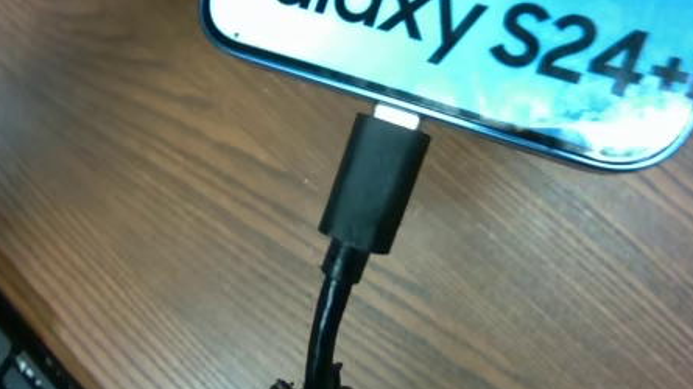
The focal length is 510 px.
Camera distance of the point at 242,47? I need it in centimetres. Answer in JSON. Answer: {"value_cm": 8.1}
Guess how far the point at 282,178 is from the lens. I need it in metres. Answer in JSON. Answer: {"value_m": 0.311}
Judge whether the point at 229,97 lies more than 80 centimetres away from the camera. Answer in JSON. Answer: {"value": false}
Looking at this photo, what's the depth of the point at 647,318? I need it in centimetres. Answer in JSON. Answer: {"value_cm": 26.0}
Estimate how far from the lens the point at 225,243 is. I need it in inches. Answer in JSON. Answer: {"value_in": 12.4}
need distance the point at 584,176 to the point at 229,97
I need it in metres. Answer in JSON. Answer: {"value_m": 0.214}
